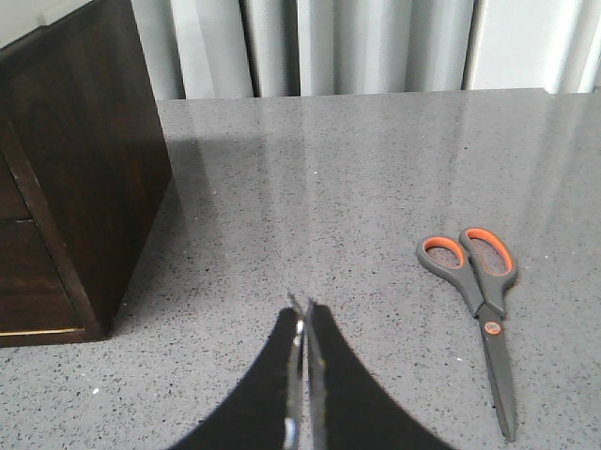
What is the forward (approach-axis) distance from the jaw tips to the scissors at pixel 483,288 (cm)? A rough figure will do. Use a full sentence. Ignoring sideways offset, the scissors at pixel 483,288 is ahead of the fingertips along the gripper's pointing direction by 22 cm.
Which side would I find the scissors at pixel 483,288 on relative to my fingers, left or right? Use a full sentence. The lateral correction needed for the scissors at pixel 483,288 is to the right.
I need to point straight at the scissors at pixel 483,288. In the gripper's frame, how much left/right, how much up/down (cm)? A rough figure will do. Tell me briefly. You'd move 14 cm to the right and 11 cm down.
